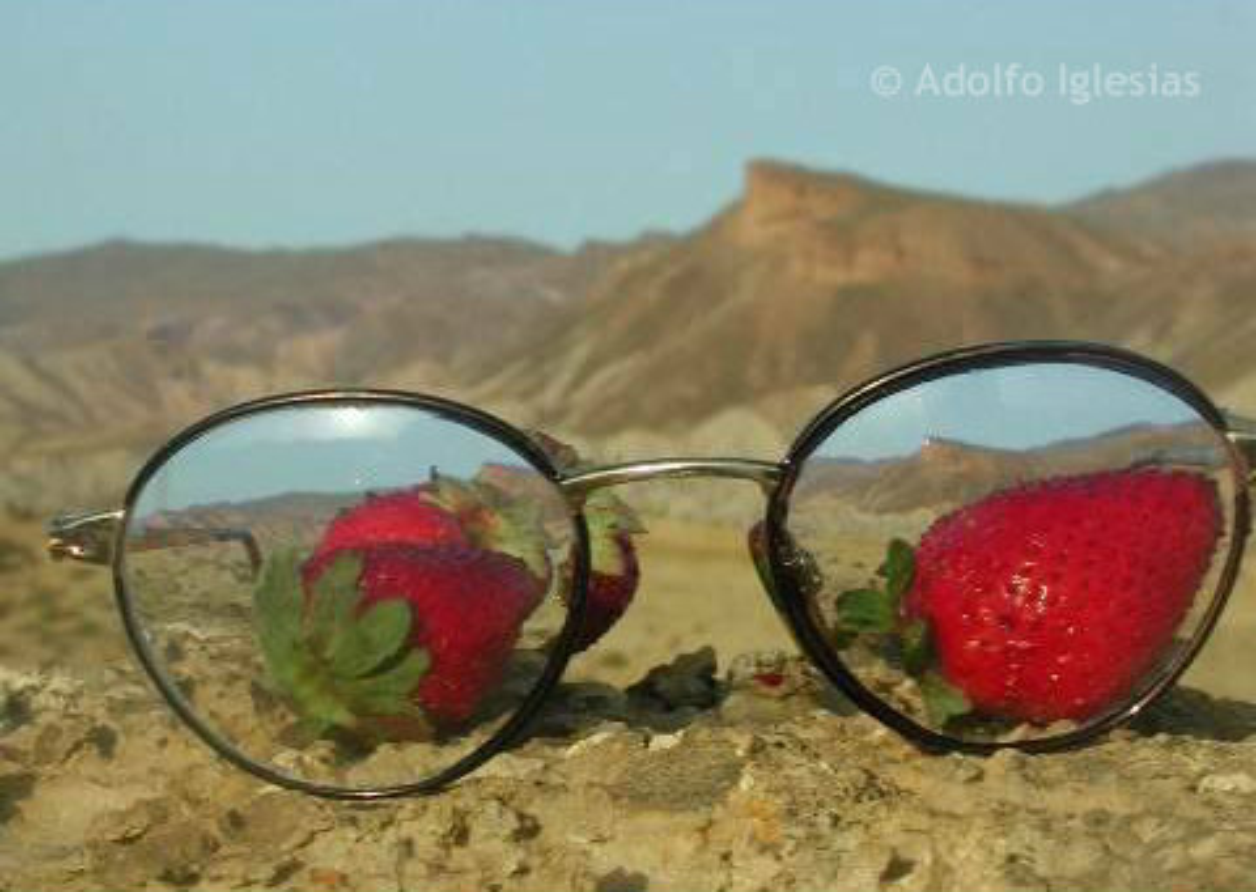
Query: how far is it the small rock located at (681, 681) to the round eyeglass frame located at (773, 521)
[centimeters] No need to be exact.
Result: I'd say 3 cm.
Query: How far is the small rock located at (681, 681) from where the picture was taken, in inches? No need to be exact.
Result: About 13 in.
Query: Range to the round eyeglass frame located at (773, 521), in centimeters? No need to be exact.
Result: About 31 cm.
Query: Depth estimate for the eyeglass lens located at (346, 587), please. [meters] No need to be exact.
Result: About 0.30 m.
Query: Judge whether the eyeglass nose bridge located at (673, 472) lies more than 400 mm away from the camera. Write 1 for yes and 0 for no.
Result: 0
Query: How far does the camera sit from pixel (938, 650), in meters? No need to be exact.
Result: The camera is 0.30 m from pixel (938, 650).
